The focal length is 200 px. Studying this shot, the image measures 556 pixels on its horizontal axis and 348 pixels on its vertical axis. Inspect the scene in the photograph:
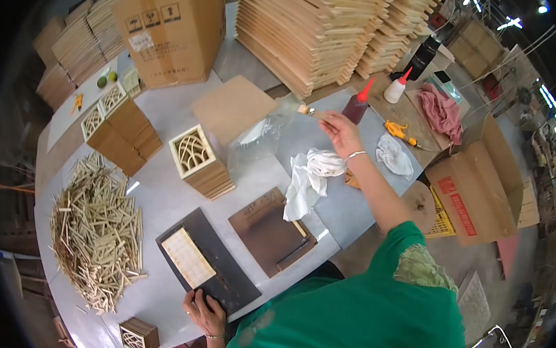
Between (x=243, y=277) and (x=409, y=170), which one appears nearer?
(x=243, y=277)

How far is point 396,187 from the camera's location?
520 millimetres

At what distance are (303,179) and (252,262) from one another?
24.2cm

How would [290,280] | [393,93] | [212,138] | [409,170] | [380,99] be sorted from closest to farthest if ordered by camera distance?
[290,280], [212,138], [409,170], [393,93], [380,99]

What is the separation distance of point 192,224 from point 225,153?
0.194 meters

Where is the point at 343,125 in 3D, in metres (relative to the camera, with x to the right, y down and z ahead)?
(0.149, -0.113, 0.430)

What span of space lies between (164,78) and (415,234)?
80.9 cm

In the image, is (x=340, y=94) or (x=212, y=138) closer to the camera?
(x=212, y=138)

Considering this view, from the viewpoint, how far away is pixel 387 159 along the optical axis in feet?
1.746

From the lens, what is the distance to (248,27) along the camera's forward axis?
1.854 feet

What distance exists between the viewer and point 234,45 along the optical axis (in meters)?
0.672

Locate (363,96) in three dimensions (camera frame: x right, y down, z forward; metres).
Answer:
(0.232, -0.215, 0.483)

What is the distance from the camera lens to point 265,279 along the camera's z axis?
0.419 meters

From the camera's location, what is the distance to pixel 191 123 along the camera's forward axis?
513 mm

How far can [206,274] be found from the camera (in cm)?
41.1

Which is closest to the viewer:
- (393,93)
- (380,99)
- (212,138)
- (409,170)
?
(212,138)

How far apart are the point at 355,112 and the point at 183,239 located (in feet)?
1.911

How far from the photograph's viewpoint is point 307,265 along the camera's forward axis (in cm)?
43.7

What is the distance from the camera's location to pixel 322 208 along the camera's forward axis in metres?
0.493

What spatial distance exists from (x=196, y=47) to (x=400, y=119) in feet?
2.477

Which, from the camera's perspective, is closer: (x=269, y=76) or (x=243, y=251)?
(x=243, y=251)

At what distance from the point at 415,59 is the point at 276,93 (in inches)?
27.11

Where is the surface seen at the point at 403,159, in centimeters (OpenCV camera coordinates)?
(39.4, -4.8, 53.2)
